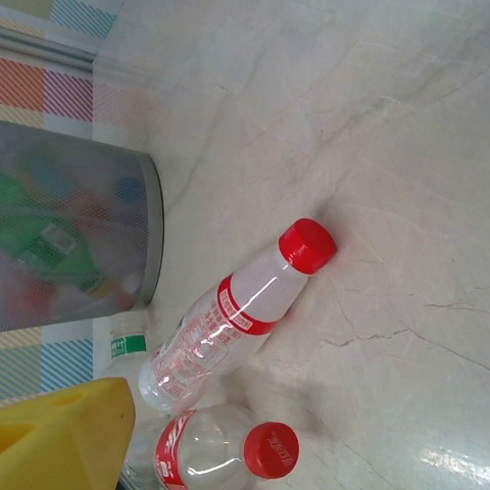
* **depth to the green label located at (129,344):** 442 mm
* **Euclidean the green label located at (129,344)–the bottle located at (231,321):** 249 mm
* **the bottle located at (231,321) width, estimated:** 48 mm
